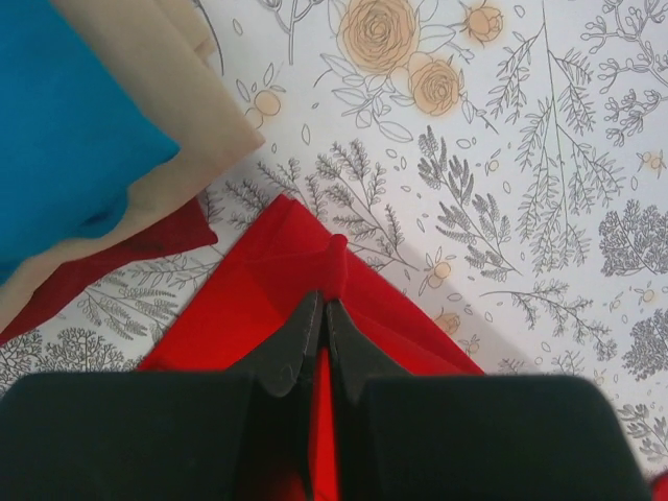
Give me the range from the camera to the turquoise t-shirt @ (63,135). 128mm
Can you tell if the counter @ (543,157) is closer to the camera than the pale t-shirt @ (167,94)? no
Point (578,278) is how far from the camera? 270mm
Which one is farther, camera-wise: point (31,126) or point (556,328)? point (556,328)
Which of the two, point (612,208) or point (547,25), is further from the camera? point (612,208)
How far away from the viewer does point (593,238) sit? 262mm
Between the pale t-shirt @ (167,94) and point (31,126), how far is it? 47mm
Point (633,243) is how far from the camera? 270mm
